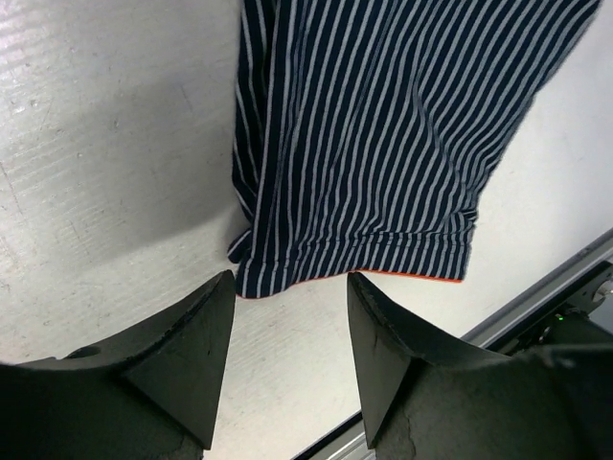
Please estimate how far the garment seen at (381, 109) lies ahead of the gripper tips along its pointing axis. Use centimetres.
~8.1 centimetres
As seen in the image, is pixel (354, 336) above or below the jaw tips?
below
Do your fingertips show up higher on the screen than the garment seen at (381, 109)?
no
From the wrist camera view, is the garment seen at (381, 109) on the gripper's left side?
no
